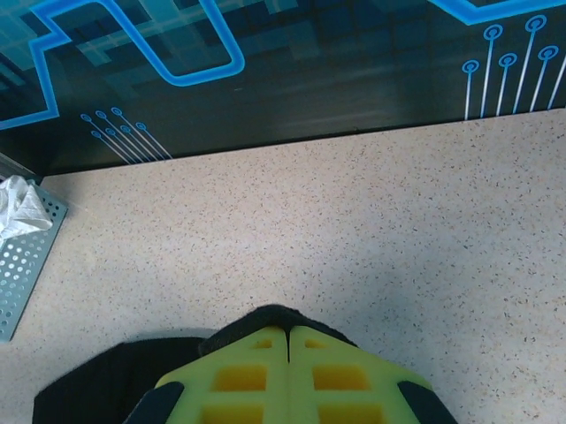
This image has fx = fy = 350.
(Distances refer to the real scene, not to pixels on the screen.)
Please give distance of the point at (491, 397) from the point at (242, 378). 34.1 cm
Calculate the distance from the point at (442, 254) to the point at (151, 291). 40.7 cm
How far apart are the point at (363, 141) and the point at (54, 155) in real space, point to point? 64.0 cm
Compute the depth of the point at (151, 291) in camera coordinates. 52.0 cm
